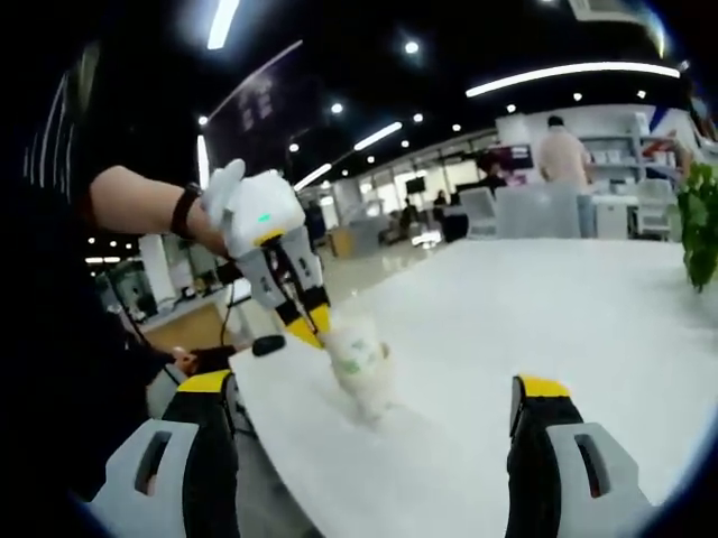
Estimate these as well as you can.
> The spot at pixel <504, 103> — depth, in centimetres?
332.8
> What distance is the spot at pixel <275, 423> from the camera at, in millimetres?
306
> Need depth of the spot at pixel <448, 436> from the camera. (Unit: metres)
0.228
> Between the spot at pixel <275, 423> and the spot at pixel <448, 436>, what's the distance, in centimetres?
26.3
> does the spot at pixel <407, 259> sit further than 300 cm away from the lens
yes
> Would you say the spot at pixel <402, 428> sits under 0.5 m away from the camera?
yes
